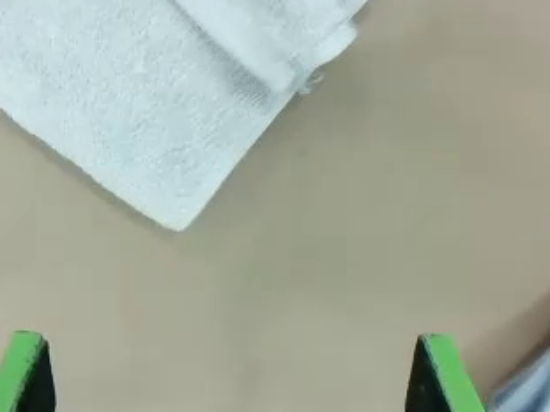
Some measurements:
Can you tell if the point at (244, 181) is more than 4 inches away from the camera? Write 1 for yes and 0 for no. 1
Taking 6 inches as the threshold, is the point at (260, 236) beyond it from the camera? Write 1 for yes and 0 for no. 1
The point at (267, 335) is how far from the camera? 11.4 inches
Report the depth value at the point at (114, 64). 9.4 inches
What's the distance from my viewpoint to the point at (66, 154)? 9.8 inches
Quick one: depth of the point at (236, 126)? 9.9 inches
